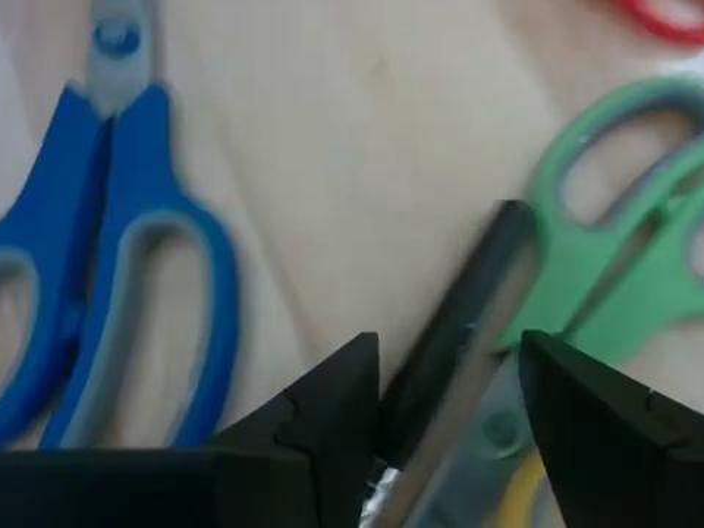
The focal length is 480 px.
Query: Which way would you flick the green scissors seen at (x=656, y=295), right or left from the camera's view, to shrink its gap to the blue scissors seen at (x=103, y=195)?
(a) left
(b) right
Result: a
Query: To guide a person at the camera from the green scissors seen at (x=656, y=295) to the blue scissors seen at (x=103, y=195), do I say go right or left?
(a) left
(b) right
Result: a
